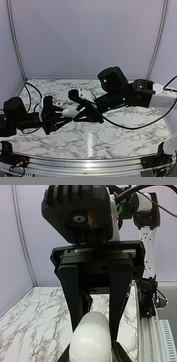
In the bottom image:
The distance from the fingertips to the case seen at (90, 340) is 1.0 in.
